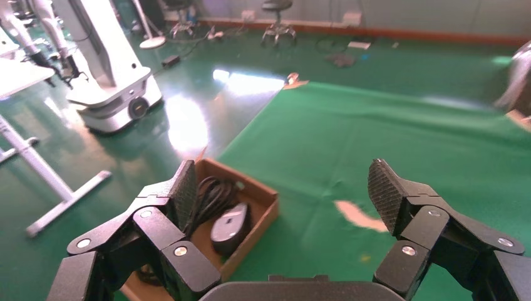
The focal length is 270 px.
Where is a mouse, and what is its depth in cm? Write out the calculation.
Pixel: (231, 228)
Edge pixels: (214, 249), (249, 205)
Size in the image = √((249 − 214)² + (249 − 205)²) = 56 px
Physical size ≈ 9.4 cm
Distance from the camera = focal length × physical size ÷ size in the image = 270 × 9.4 ÷ 56 = 45.3 cm
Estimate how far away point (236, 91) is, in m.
2.34
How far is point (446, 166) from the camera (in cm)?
52.5
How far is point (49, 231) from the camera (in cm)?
151.5
